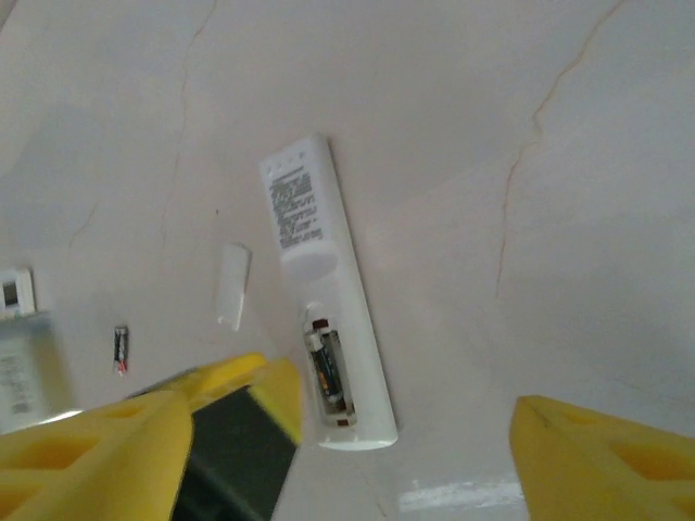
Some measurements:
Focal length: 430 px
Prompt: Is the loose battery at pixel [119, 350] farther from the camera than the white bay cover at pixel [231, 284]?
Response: yes

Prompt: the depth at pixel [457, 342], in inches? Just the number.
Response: 8.6

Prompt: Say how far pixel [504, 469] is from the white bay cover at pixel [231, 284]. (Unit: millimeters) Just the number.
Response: 207

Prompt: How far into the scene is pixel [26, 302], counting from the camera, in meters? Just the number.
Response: 0.477

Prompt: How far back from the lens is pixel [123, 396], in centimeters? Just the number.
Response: 39.1

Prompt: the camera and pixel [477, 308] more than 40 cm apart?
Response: no

